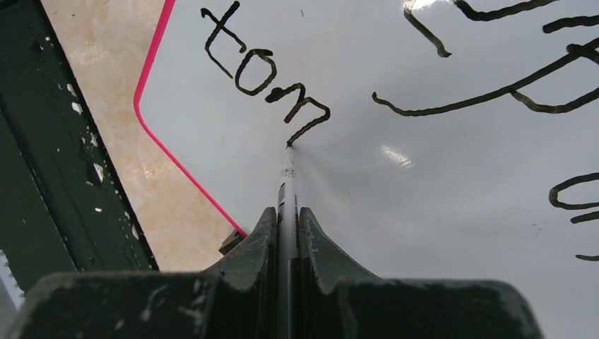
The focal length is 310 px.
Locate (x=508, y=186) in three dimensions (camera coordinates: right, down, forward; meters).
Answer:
(0.096, 0.007, 0.139)

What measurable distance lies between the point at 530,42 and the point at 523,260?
0.111m

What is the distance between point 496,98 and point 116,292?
141 mm

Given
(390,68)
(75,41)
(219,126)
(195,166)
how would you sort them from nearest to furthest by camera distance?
(390,68)
(219,126)
(195,166)
(75,41)

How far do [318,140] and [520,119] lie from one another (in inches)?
3.77

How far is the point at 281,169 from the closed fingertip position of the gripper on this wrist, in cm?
6.0

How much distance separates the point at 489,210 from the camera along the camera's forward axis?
0.151 metres

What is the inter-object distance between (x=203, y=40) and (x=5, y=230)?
26.6 cm

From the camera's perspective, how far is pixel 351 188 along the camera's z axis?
0.606ft

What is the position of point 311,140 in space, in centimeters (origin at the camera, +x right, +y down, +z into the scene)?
(0.7, -1.8, 17.9)

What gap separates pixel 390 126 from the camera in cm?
15.0

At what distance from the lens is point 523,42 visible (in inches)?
4.28

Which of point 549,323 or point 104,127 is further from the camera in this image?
point 104,127

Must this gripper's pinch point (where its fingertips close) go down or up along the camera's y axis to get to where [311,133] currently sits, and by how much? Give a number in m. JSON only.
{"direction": "up", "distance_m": 0.042}

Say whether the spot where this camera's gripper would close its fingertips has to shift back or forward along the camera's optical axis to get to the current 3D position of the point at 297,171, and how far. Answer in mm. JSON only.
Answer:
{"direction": "forward", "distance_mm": 49}

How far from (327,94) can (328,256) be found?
0.097 m

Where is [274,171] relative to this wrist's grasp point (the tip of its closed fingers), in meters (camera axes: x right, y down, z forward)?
(-0.014, -0.021, 0.059)

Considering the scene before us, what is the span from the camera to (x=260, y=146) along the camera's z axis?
20.1 centimetres

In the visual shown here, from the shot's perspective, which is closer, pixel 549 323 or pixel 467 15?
pixel 467 15

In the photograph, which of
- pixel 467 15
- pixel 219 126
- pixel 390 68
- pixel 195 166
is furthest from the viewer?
pixel 195 166

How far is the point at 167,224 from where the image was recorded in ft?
0.959

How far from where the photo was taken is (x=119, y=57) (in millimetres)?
275

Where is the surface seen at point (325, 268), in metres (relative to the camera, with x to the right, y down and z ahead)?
(0.006, 0.024, 0.076)

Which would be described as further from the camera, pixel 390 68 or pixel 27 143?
pixel 27 143

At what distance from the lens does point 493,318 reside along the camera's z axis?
0.031 metres

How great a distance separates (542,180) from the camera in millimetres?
131

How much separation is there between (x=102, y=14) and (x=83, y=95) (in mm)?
75
